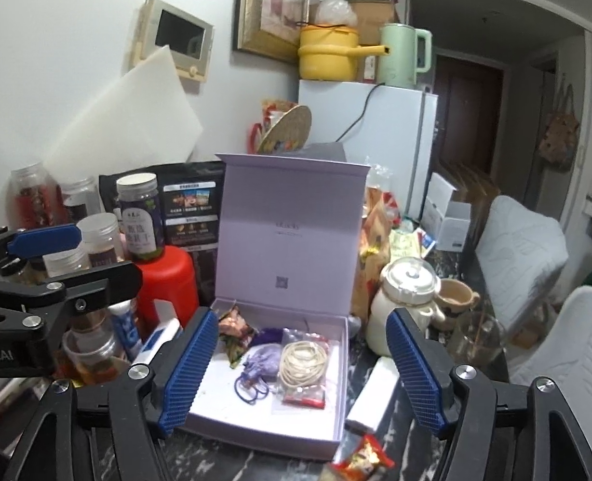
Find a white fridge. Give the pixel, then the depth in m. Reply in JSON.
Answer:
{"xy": [386, 134], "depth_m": 0.969}

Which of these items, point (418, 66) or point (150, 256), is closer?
point (150, 256)

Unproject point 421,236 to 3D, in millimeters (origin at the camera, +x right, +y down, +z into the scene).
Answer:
(327, -9, 730)

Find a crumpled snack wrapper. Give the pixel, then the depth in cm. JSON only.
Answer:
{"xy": [232, 329], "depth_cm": 42.0}

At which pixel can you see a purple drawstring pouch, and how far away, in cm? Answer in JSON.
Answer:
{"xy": [263, 361], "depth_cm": 39.9}

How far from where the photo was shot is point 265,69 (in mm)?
908

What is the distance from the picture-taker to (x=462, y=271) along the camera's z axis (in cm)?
71.0

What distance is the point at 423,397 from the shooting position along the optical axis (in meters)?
0.078

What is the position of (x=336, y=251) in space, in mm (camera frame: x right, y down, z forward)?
(61, 17, 452)

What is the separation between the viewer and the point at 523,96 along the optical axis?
2.278 meters

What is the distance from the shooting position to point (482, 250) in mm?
782

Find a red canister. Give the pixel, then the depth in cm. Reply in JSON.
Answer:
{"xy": [167, 284], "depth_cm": 37.8}

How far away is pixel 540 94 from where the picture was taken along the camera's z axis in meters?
1.950

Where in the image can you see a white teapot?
(405, 303)

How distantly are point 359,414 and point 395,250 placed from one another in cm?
43.8

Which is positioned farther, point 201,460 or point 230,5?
point 230,5

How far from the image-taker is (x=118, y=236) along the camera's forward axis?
1.083ft

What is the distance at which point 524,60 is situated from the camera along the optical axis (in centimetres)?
207.8

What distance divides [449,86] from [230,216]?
375.6 centimetres

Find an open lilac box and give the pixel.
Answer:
(338, 414)

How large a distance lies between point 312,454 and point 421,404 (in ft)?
0.954

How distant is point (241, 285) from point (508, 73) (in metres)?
3.972
